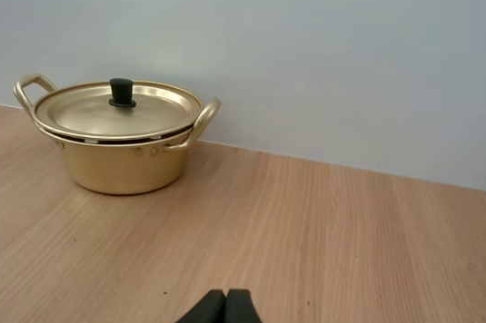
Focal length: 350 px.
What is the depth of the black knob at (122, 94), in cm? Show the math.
True size ≈ 2.8 cm
Edge pixels: (122, 79), (122, 107)
Size in the image = 107 - 79 = 28 px
Distance = focal length · true size / size in the image = 350 · 2.8 / 28 = 35.0 cm
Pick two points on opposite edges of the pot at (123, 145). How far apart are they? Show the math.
True size ≈ 11.7 cm
Edge pixels: (107, 192), (119, 78)
Size in the image = √((119 - 107)² + (192 - 78)²) = 115 px
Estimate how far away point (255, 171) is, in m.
0.44
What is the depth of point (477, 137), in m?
0.43
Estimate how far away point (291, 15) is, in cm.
38.9
